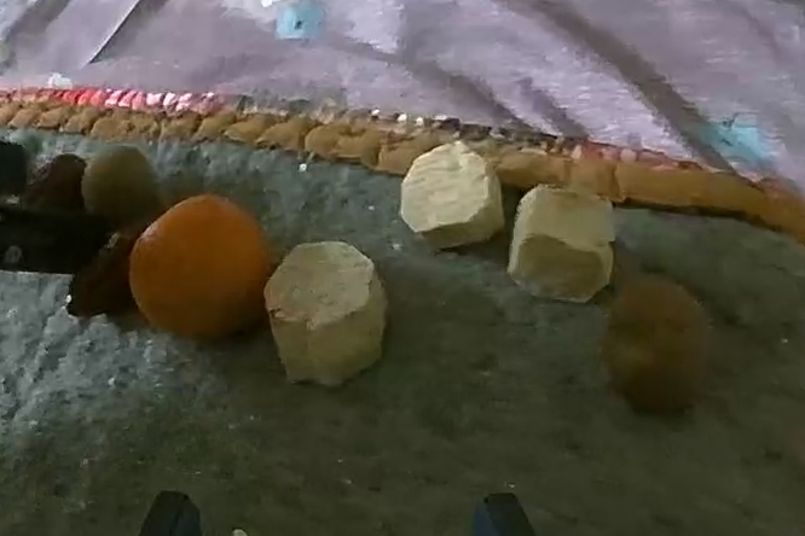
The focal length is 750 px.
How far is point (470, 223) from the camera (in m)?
0.17
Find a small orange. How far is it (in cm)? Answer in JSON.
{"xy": [198, 267], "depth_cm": 16.4}
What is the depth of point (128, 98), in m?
0.25
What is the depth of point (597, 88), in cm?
20.4
